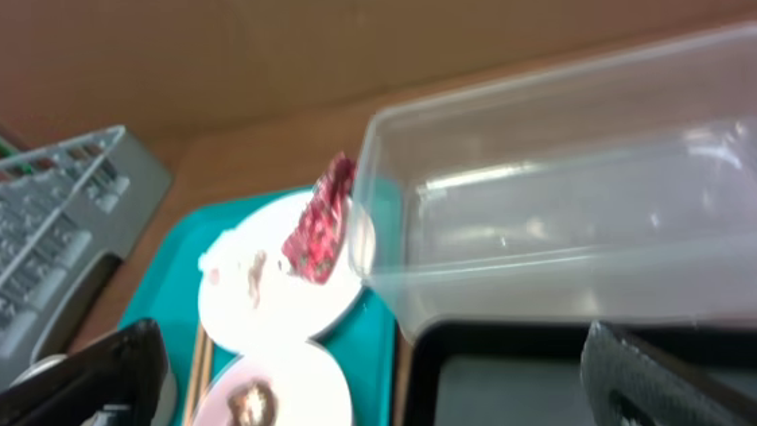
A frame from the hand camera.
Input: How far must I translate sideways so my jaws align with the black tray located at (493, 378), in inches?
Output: right: 3.3
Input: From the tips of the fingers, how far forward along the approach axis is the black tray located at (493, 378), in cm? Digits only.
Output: 15.0
